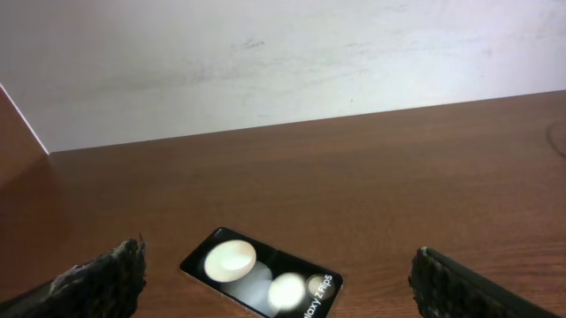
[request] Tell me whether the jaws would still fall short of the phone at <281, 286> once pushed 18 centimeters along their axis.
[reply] nope
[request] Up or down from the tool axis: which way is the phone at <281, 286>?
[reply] down
